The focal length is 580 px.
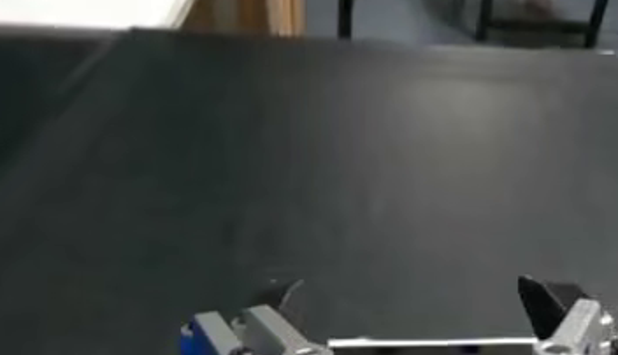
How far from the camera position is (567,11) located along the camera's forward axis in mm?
2731

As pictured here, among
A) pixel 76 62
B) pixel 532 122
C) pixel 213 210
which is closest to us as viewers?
pixel 213 210

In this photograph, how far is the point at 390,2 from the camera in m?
2.762

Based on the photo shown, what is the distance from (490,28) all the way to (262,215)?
7.804 ft

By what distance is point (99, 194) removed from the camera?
0.383m

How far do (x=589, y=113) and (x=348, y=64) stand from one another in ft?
0.699

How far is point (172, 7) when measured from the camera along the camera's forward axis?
64.4cm

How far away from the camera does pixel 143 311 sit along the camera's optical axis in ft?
1.017

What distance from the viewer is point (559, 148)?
0.416 m

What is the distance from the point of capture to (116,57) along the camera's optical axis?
52.7 centimetres

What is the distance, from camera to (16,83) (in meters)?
0.493

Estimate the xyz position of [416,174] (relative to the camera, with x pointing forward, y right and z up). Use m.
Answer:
(0.394, 0.075, 0.002)

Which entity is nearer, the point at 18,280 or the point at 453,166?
the point at 18,280

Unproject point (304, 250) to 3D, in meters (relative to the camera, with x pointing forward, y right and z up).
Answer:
(0.341, -0.001, -0.042)

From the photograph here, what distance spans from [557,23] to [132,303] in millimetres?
2578

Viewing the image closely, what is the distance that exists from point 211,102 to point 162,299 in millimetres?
194

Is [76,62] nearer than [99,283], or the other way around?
[99,283]

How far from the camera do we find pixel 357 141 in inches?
16.70

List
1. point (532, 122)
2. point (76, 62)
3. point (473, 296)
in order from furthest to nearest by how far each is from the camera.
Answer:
point (76, 62) > point (532, 122) > point (473, 296)

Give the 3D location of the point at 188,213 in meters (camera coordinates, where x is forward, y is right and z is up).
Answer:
(0.368, -0.072, -0.022)

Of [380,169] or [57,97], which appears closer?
[380,169]

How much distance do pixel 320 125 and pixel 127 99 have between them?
0.154 metres

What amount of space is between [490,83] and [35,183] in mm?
356
